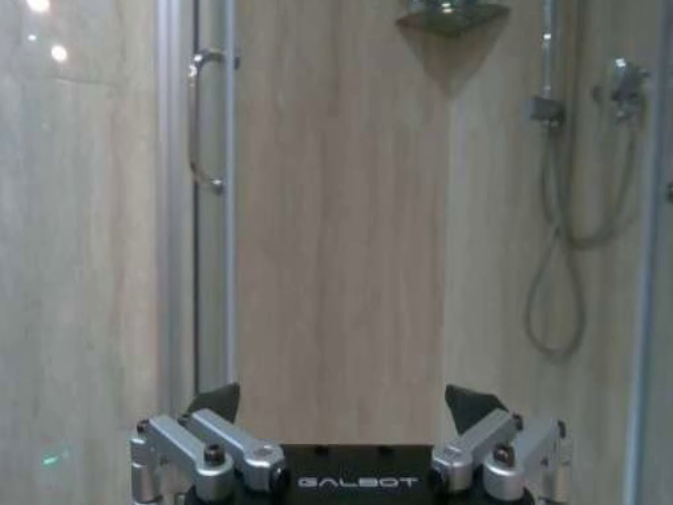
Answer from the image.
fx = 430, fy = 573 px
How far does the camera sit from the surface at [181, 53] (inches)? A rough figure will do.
Approximately 35 in.
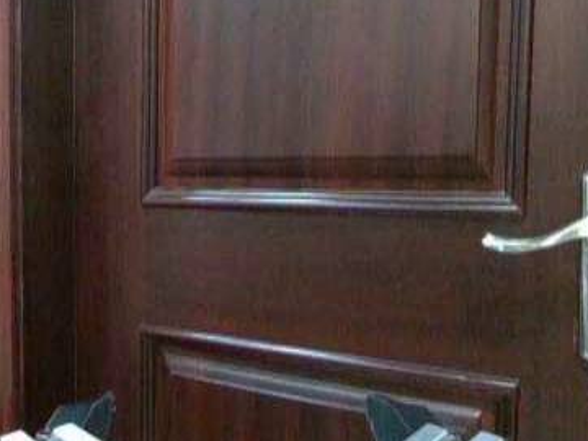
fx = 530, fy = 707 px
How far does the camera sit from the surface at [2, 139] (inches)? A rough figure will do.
Approximately 23 in.
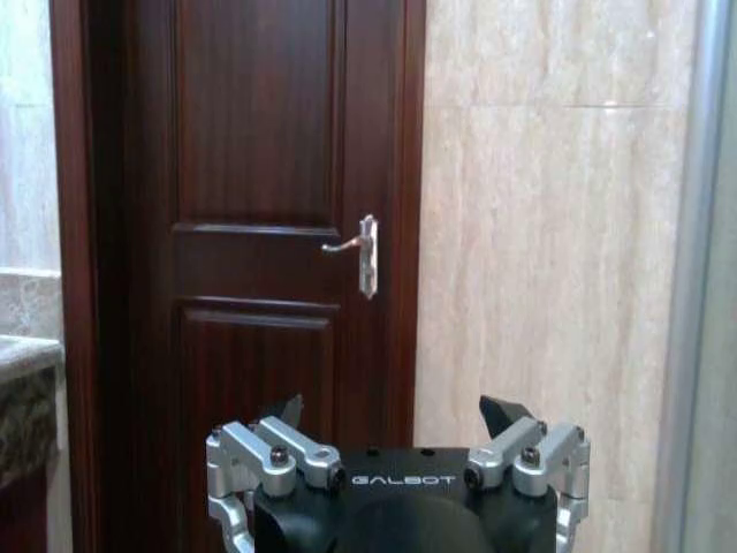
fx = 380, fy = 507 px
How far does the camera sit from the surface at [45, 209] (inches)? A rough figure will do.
Approximately 33 in.
